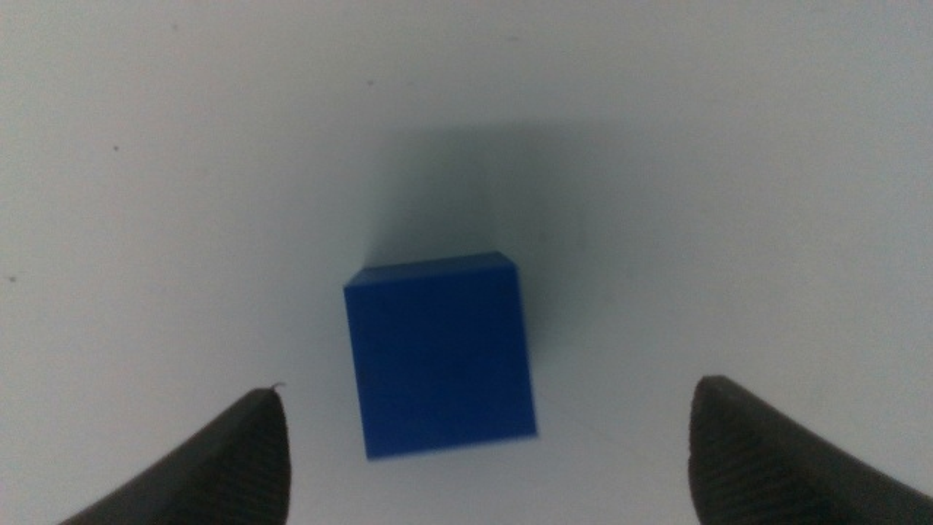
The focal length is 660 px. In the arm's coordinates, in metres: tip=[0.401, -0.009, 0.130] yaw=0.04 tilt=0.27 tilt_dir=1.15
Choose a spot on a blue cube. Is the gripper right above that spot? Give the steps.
Blue cube: pixel (440, 355)
Where the gripper would land: (454, 350)
Gap right in the picture ≈ -0.004 m
Gap up in the picture ≈ -0.001 m
Picture right, in the arm's axes = (cos(yaw), sin(yaw)) = (cos(0.04), sin(0.04)) = (0.999, 0.040)
Picture up, in the arm's axes = (-sin(yaw), cos(yaw)) = (-0.040, 0.999)
Move = gap right · picture right + gap up · picture up = -0.004 · (0.999, 0.040) + (-0.001) · (-0.040, 0.999) = (-0.004, -0.001) m
Target = tip + move = (0.401, -0.009) + (-0.004, -0.001) = (0.397, -0.010) m
Distance to move = √((-0.004)² + (-0.001)²) = 0.004 m
Lined up (within 0.02 m)? 0.004 < 0.02, so yes
